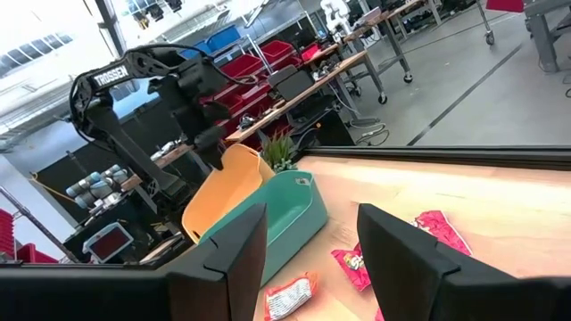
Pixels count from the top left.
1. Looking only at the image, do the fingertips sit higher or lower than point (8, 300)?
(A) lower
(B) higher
(B)
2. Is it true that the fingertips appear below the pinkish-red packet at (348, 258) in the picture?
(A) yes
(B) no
(B)
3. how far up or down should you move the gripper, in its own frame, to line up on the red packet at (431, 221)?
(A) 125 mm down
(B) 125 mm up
(A)
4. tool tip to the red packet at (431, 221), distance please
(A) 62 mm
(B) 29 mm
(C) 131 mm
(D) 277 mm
(D)
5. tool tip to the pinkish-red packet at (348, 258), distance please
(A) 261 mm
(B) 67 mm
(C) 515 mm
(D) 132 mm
(A)
